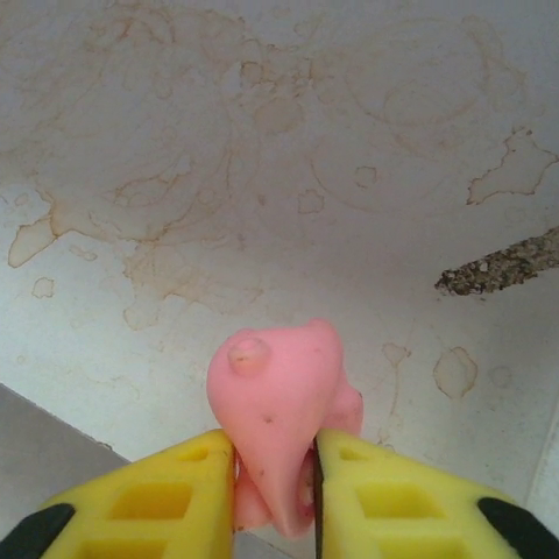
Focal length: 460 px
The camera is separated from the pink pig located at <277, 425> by 81 mm.
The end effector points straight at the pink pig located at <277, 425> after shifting 1 mm to the right and 14 mm up.
